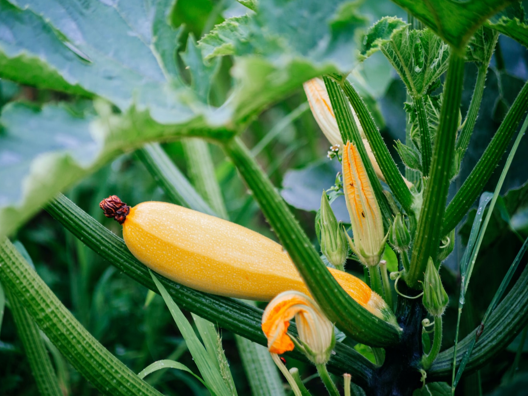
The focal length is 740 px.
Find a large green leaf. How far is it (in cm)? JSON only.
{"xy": [33, 168], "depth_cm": 33.6}
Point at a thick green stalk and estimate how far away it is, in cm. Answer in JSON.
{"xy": [185, 294], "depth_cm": 51.7}
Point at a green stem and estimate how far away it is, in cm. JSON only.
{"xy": [438, 173], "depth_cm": 42.9}
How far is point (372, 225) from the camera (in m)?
0.47
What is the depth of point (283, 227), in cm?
41.1
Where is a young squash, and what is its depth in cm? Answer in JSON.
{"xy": [217, 253], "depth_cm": 50.1}
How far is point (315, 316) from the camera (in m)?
0.44
